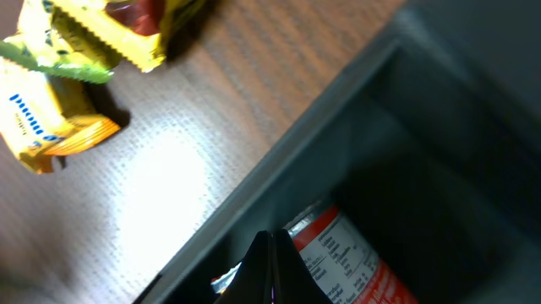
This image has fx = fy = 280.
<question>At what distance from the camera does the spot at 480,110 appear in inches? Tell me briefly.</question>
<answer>Somewhere near 3.1 inches.</answer>
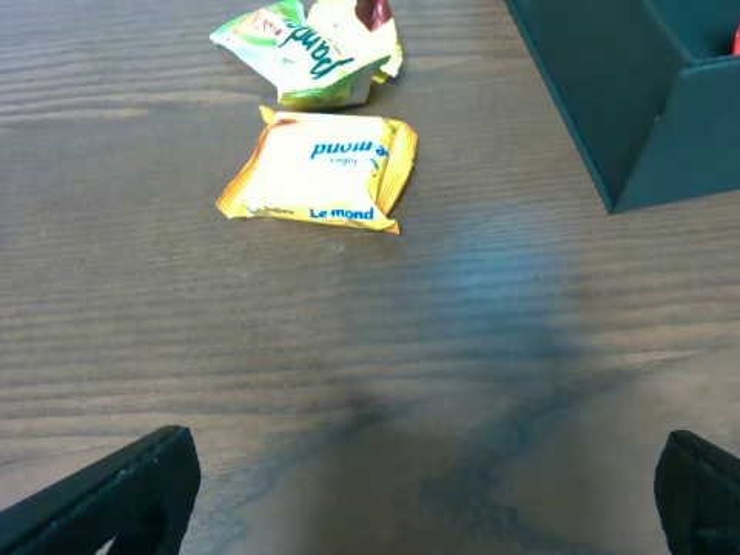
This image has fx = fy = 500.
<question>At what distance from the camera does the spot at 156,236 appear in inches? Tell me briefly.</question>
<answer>Somewhere near 9.6 inches.</answer>
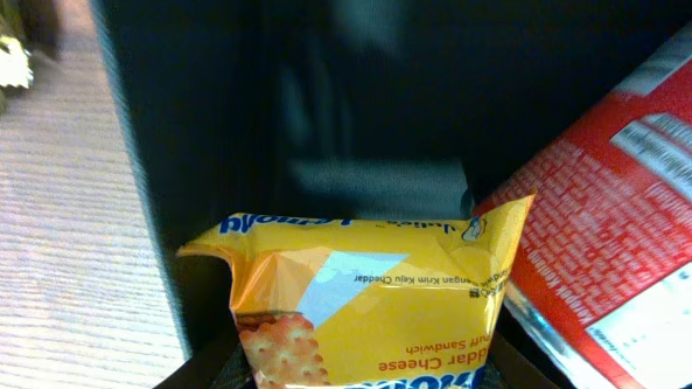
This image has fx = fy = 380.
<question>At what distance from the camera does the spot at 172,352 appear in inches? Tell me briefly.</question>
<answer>Somewhere near 7.6 inches.</answer>
